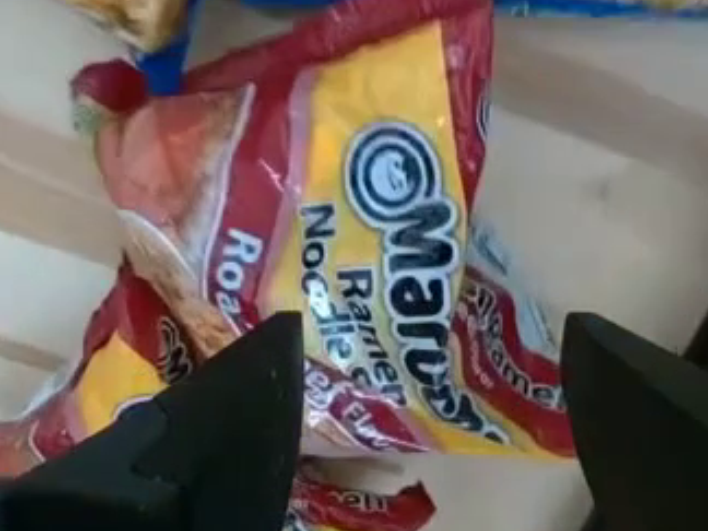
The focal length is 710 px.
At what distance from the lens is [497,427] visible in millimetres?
167

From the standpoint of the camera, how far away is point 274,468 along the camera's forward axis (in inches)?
3.65

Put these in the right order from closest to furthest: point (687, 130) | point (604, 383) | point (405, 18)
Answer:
1. point (604, 383)
2. point (405, 18)
3. point (687, 130)

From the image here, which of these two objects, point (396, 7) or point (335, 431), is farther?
point (335, 431)

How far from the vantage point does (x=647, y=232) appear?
0.21 metres

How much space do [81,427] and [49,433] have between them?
1.2cm

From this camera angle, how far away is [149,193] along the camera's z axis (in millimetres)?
170

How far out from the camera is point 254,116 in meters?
0.16

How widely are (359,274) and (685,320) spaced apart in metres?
0.13

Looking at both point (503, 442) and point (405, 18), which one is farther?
point (503, 442)

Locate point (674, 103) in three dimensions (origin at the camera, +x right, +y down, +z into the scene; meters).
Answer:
(0.092, -0.046, 0.197)

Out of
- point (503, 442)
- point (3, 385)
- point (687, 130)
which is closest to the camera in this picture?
point (503, 442)

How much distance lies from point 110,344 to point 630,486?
14.3 centimetres

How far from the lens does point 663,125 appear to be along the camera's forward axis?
200 millimetres

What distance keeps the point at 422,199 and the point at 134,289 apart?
0.287ft

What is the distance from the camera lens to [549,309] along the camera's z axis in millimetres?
222

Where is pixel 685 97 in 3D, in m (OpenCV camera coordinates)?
(0.095, -0.048, 0.196)

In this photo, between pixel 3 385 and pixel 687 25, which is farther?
pixel 3 385

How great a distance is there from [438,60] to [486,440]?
8.9cm

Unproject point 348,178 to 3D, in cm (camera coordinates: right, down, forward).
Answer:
(-0.1, -1.9, 15.2)

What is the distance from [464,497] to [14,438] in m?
0.15

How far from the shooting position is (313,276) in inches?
6.28

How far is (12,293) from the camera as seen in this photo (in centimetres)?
22.2
